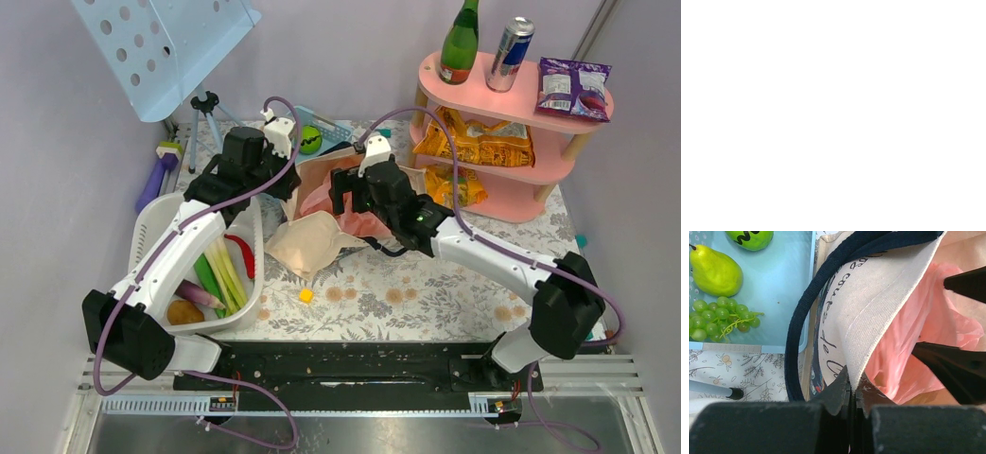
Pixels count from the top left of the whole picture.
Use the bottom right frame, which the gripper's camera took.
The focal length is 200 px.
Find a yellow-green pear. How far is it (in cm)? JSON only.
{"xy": [715, 272], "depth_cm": 30.8}
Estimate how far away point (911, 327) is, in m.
0.211
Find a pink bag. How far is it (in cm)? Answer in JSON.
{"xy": [918, 324], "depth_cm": 21.5}
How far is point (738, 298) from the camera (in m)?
0.370
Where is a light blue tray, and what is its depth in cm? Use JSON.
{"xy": [783, 287], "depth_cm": 38.4}
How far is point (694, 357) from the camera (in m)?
0.349
